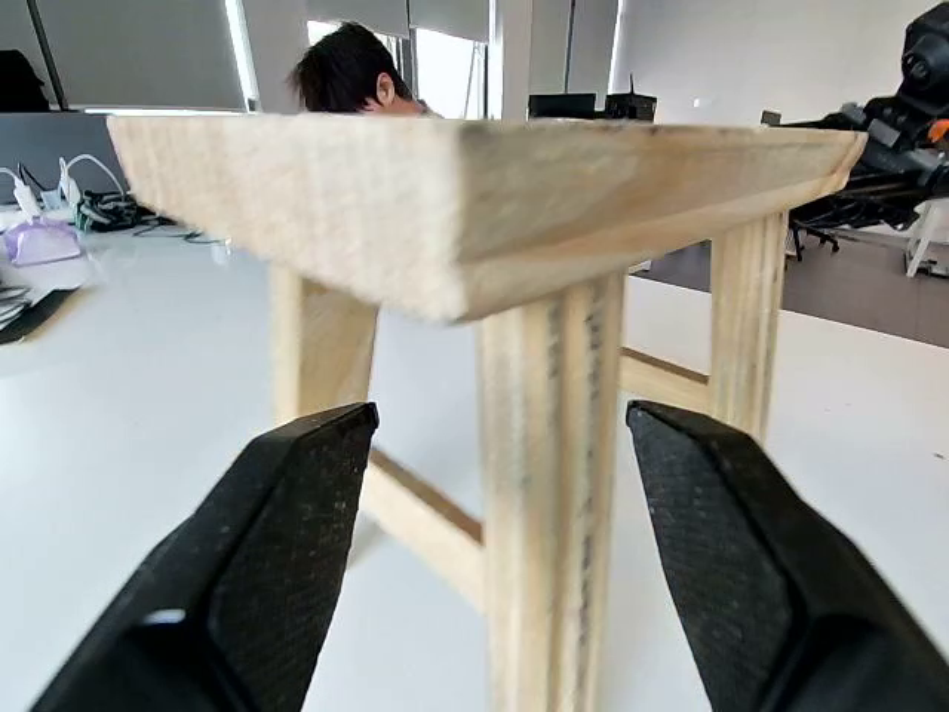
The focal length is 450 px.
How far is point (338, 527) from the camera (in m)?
0.08
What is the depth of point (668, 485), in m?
0.08
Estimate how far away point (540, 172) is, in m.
0.06
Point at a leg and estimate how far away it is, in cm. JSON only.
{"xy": [552, 349], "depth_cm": 8.6}
